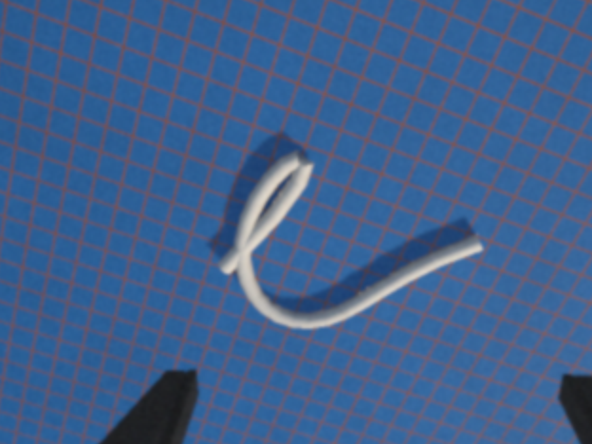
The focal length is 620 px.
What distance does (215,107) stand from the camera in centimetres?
23.2

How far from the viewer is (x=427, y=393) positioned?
275mm

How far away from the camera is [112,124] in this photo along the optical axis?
0.784 feet

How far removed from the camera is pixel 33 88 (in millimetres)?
236

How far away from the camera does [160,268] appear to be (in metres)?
0.262
